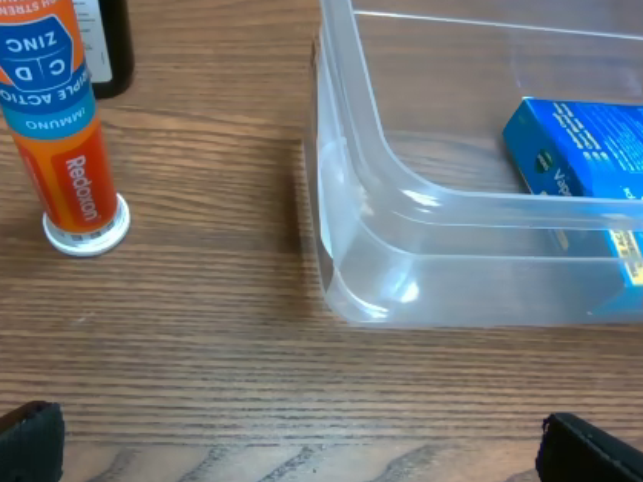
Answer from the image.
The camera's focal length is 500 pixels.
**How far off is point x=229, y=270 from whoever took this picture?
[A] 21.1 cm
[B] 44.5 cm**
A

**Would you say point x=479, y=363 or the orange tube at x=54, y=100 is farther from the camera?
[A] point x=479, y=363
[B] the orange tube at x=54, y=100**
A

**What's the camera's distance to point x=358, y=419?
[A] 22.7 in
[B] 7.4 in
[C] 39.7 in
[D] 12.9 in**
B

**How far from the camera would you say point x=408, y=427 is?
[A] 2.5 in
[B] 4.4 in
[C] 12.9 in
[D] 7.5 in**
D

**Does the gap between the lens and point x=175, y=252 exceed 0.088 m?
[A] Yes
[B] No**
A

